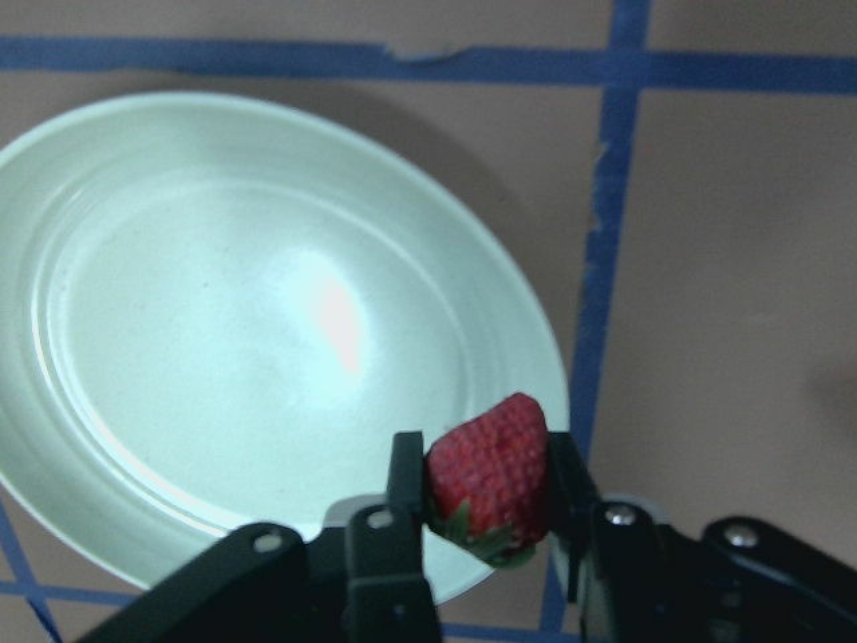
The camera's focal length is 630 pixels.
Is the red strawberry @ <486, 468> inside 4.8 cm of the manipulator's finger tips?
yes
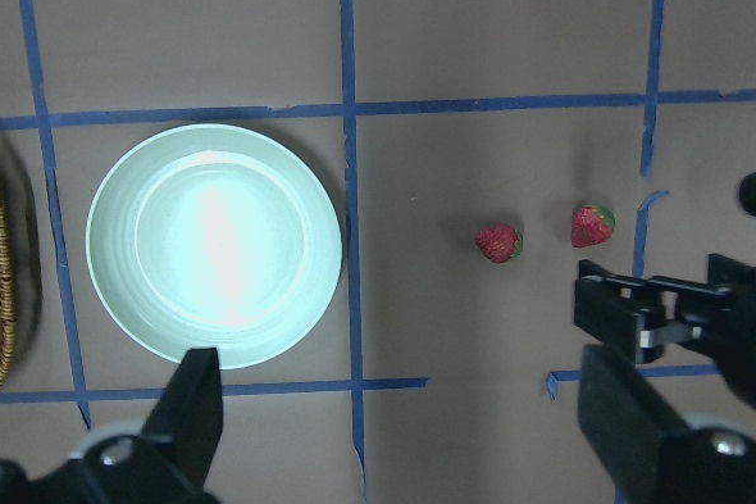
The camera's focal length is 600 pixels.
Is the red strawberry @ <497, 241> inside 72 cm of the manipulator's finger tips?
yes
